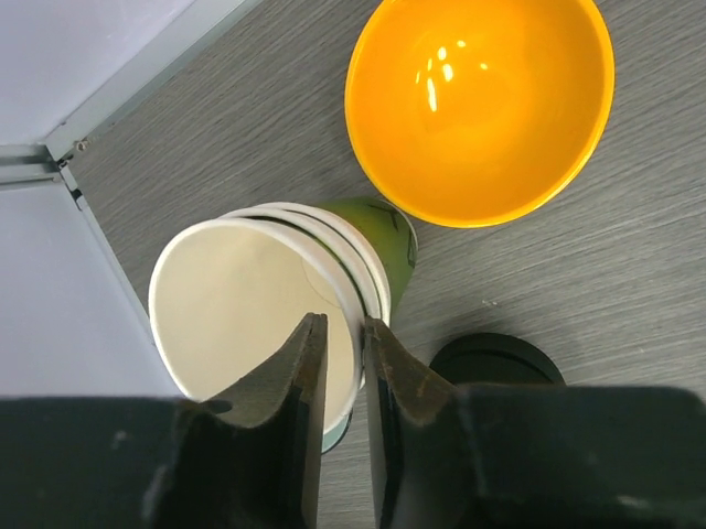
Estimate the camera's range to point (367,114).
~0.210 m

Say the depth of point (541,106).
~0.205 m

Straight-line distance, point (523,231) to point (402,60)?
~0.115 m

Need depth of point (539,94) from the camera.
~0.205 m

